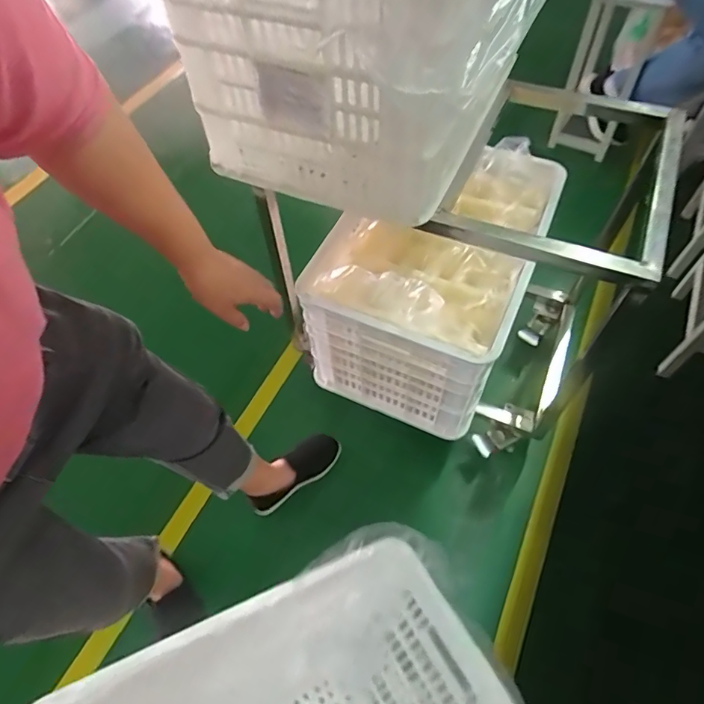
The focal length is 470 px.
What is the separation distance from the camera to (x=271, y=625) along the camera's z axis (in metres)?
0.68

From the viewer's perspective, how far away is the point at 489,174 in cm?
100.6

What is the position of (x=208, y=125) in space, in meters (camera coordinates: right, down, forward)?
(-0.198, -0.314, 0.648)

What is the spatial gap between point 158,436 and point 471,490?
0.73 m

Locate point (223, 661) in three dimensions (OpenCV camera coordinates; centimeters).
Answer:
(-17.4, 41.9, 63.3)

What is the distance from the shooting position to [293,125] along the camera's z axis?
1.924ft

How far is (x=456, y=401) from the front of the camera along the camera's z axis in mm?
865

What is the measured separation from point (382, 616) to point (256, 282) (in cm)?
60.4

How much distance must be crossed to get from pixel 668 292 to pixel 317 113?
1.24 meters

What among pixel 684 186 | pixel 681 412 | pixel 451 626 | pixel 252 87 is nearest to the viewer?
pixel 252 87

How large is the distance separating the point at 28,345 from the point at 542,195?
0.90 meters

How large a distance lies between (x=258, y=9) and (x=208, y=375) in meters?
0.64

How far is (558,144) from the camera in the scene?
5.989 feet

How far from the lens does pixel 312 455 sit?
1.06 metres

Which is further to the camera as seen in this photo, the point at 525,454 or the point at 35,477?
the point at 525,454

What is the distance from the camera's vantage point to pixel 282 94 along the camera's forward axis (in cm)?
55.9

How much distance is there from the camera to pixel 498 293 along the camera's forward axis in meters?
0.82

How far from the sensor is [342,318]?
0.78 metres

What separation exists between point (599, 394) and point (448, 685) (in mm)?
1063

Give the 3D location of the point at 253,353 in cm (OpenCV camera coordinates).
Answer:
(-20.1, 0.4, 95.9)

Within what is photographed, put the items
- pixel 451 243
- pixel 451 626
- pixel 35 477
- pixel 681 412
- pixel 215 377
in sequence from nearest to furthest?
pixel 35 477, pixel 451 626, pixel 451 243, pixel 215 377, pixel 681 412

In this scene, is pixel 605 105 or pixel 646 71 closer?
pixel 605 105

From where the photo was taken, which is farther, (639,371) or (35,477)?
(639,371)
